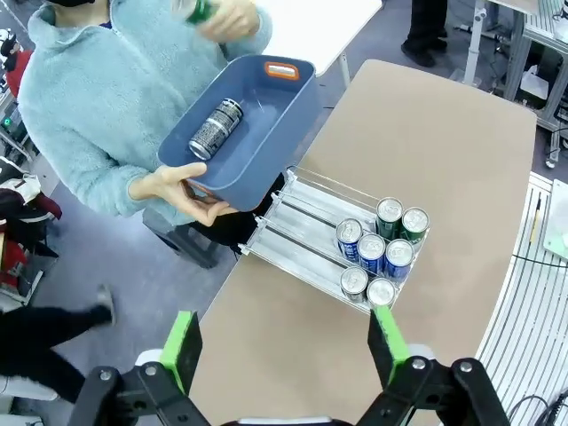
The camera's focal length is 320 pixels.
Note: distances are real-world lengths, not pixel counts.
[request] Tell me the distance between pixel (453, 77) and pixel (199, 169).
[reply] About 209.2 cm
[request] closest to cam between pixel (199, 169) and pixel (508, 398)?
[reply] Pixel (199, 169)
[request] Camera distance of pixel (472, 269)?
[reply] About 62.4 cm
[request] If I drew a straight line from pixel (372, 389) to pixel (508, 398), how long would it be?
[reply] About 40.2 cm
[request] camera to pixel (132, 303) distance pls
[reply] About 182.5 cm
[request] Guess how far pixel (272, 354) is from the lens.
[reply] About 66.5 cm
[request] please estimate depth for pixel (453, 77)
[reply] About 186.1 cm
